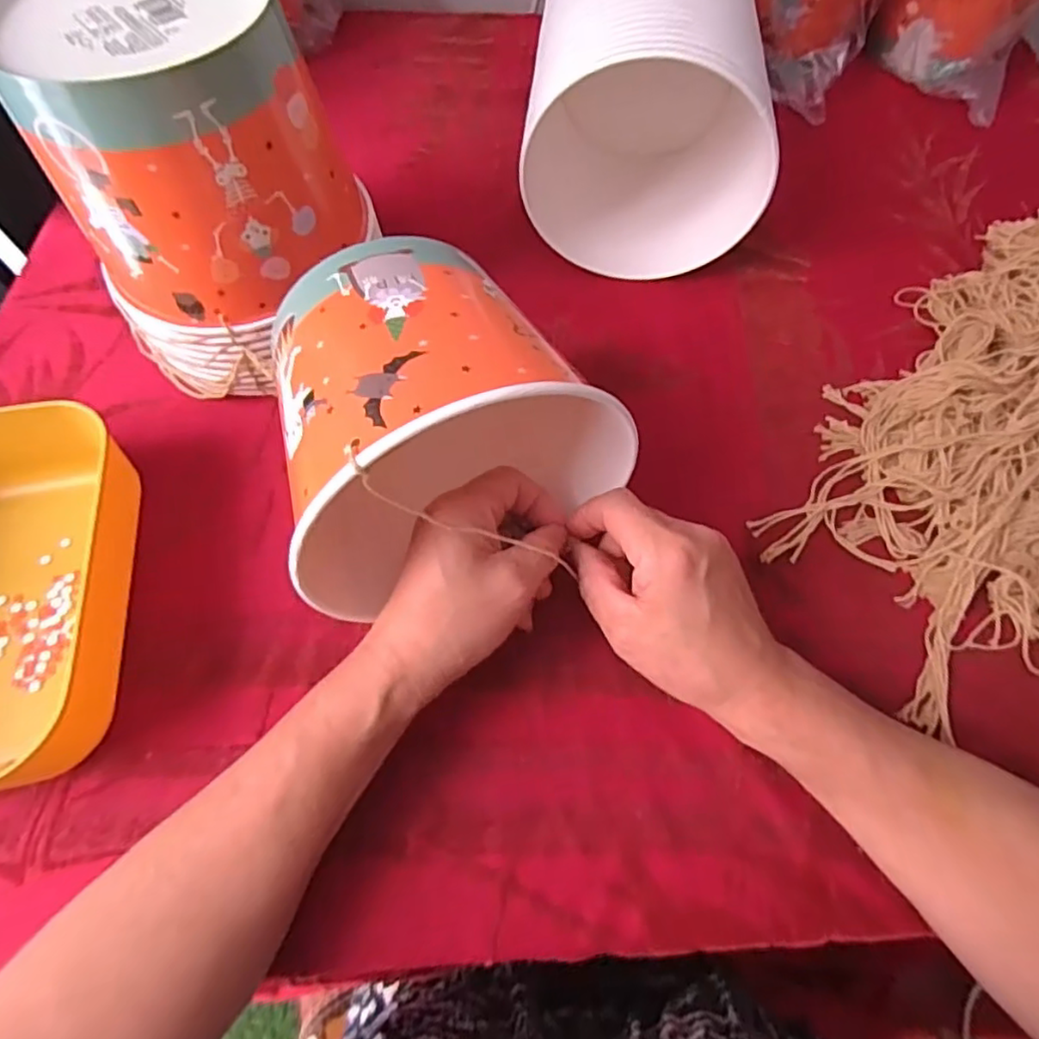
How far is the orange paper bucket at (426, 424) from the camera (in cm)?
31.5
